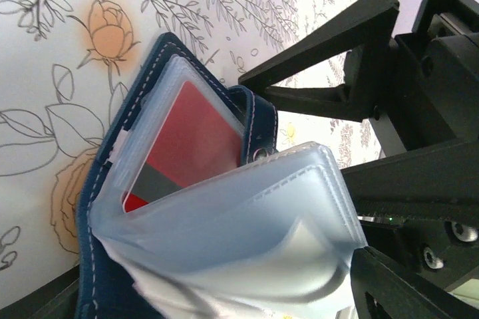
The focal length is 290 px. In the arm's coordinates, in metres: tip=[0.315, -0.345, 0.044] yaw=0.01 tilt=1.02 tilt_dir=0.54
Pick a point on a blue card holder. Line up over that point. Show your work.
Blue card holder: at (110, 299)
Going straight down, the gripper lands at: (241, 262)
Gap right in the image ≈ -0.034 m
Gap up in the image ≈ -0.006 m
Image right, in the arm's axes = (cos(yaw), sin(yaw)) = (cos(0.01), sin(0.01)) = (1.000, 0.010)
Image up, in the arm's axes = (-sin(yaw), cos(yaw)) = (-0.010, 1.000)
Move = gap right × image right + gap up × image up = -0.034 × (1.000, 0.010) + (-0.006) × (-0.010, 1.000) = (-0.034, -0.006) m
New position = tip + move = (0.315, -0.345) + (-0.034, -0.006) = (0.281, -0.351) m
Distance to move = √((-0.034)² + (-0.006)²) = 0.035 m
Lined up to begin with (within 0.02 m)? 0.035 ≥ 0.02, so no
